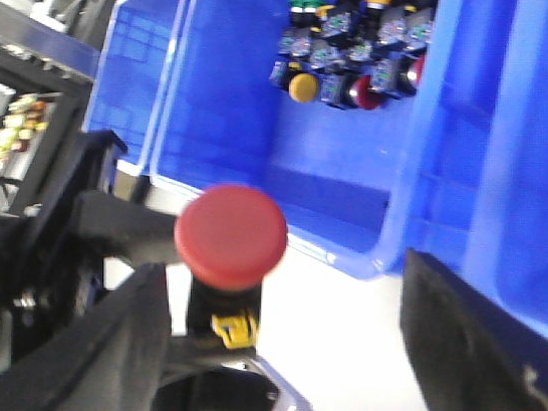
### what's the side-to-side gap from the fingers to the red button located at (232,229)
Left by 1.6cm.

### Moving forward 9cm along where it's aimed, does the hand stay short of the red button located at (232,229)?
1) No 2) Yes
1

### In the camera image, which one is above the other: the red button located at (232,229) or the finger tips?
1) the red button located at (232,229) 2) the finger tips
1

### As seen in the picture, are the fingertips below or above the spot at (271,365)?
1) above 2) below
1

